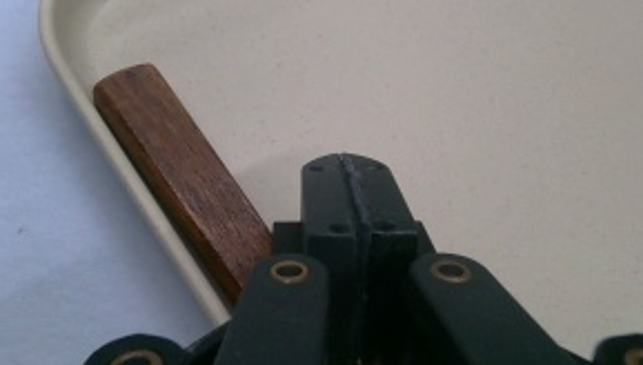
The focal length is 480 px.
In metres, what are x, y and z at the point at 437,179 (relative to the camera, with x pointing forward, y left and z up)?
(0.135, -0.031, 0.001)

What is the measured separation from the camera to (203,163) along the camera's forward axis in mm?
101

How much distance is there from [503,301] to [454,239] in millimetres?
63

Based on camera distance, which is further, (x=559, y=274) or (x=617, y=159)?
(x=617, y=159)

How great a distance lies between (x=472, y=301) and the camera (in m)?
0.066

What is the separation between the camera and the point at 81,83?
11.3cm

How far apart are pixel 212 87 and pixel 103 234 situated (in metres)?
0.047

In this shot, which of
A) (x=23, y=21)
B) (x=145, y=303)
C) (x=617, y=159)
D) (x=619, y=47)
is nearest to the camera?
(x=145, y=303)

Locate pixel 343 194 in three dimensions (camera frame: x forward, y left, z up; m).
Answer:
(0.088, -0.004, -0.002)

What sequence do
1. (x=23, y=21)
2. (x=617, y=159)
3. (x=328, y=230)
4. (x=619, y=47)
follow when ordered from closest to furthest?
(x=328, y=230) → (x=23, y=21) → (x=617, y=159) → (x=619, y=47)

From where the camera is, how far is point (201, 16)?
0.440 ft

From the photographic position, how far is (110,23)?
0.408 feet

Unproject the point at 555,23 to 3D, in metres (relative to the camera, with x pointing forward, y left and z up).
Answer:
(0.180, -0.084, 0.057)

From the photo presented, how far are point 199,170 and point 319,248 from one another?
37mm

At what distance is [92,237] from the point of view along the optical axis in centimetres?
10.2

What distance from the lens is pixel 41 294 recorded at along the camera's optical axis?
0.095 m

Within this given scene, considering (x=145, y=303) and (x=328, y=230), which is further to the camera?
(x=145, y=303)

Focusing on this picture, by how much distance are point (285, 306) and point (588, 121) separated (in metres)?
0.140

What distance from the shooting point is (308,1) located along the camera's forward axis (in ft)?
0.485

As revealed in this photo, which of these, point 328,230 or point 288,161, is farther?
point 288,161

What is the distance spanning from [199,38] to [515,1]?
0.382 ft

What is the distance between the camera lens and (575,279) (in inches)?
5.28
